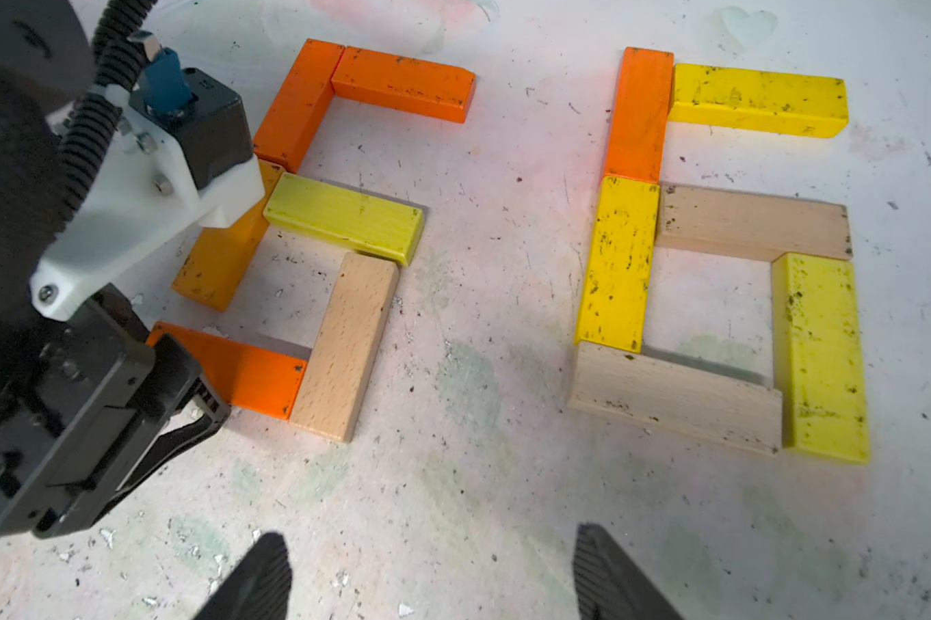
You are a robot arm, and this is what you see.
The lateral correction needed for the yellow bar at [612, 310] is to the right.
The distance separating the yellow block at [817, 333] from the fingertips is 22.3 cm.
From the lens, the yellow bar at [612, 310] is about 22.9 cm away.
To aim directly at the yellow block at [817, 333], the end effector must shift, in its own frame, down.
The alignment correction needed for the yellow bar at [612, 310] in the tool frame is 9.4 cm right and 2.6 cm down.
